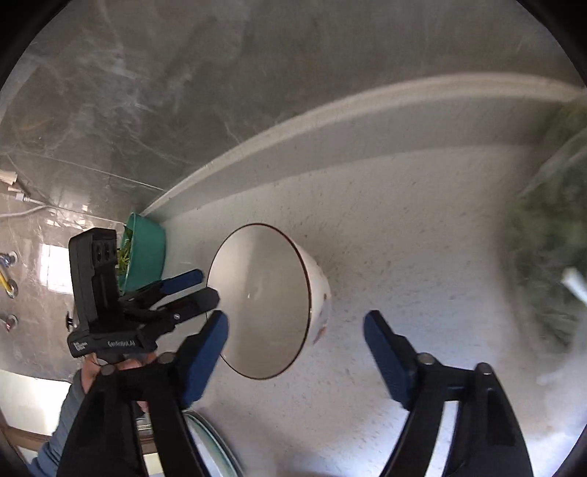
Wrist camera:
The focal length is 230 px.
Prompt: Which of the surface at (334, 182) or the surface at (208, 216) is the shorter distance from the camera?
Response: the surface at (334, 182)

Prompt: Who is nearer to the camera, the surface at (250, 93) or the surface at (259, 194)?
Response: the surface at (250, 93)

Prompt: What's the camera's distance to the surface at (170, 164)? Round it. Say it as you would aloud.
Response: twenty-seven centimetres

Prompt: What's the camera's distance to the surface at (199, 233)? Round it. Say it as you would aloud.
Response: thirty-four centimetres

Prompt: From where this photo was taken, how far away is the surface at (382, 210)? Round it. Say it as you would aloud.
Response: sixteen centimetres

